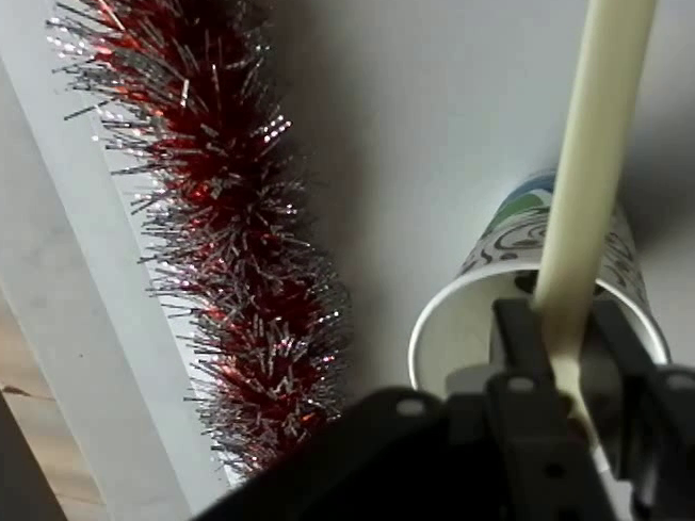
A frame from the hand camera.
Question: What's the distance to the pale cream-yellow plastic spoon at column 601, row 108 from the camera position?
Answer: 134 mm

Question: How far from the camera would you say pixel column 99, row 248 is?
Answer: 432 mm

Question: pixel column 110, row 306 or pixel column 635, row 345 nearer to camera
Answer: pixel column 635, row 345

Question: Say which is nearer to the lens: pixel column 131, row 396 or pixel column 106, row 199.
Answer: pixel column 106, row 199

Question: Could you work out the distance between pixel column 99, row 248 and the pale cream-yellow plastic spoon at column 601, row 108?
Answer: 347 mm

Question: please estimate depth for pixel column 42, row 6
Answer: 368 mm

